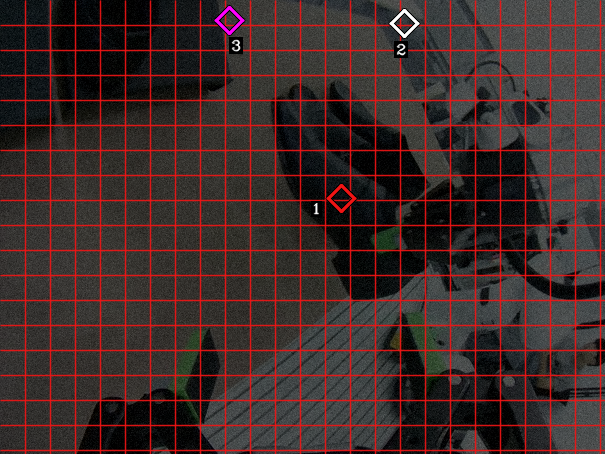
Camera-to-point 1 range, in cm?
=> 37.8
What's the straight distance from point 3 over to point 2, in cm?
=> 370.3
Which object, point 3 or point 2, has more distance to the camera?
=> point 2
